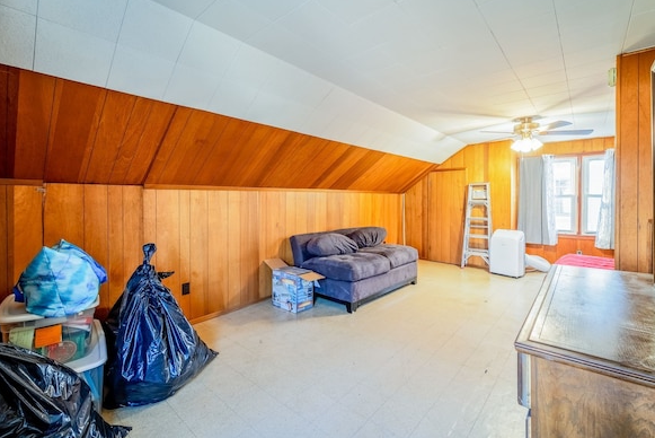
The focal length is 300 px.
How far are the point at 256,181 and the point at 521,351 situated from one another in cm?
296

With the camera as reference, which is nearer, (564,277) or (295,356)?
(564,277)

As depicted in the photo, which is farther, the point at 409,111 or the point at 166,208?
the point at 409,111

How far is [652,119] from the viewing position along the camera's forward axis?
1.50m

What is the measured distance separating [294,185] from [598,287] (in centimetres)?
310

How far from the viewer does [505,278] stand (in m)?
4.67

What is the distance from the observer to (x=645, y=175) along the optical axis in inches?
74.2

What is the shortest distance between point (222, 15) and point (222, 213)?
198 cm

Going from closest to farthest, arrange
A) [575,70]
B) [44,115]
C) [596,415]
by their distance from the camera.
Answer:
[596,415] < [44,115] < [575,70]

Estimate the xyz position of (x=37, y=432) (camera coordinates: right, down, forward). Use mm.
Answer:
(-1049, 771, 1134)

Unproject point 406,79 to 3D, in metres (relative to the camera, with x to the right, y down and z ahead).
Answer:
(0.67, -1.19, 2.55)

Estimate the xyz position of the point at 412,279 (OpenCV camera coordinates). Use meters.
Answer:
(1.19, 0.84, 4.31)

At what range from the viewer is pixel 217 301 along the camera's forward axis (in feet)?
10.5

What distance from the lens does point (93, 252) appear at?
2442mm

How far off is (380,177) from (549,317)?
4053 mm

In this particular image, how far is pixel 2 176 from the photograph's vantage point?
204 cm

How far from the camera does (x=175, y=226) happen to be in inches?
113

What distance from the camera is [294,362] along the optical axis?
229cm

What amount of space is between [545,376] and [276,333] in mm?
2253

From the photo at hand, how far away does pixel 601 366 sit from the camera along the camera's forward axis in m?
0.82

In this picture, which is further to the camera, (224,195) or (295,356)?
(224,195)

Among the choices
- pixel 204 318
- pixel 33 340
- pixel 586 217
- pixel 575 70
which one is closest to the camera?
pixel 33 340

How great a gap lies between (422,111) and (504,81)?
96 cm
